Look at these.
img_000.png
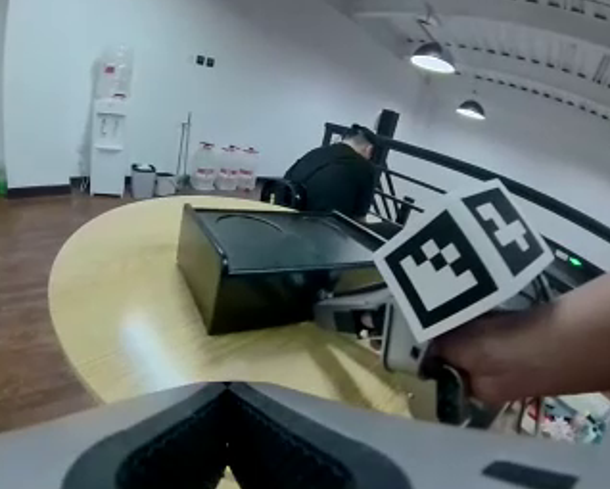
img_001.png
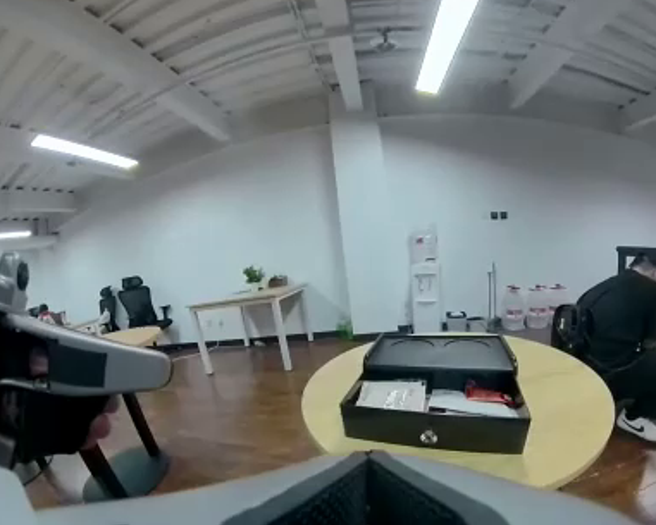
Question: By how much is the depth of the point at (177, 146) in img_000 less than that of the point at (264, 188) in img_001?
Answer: 0.65 m

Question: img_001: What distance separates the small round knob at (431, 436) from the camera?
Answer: 0.24 m

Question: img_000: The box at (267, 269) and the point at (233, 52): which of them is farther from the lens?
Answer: the point at (233, 52)

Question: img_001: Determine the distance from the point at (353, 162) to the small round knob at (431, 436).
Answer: 2.98 m

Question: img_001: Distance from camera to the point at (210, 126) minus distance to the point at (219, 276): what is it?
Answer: -0.50 m

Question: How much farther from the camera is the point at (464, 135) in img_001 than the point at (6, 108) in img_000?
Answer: 1.50 m

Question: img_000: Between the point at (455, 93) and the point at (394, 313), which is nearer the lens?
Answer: the point at (394, 313)

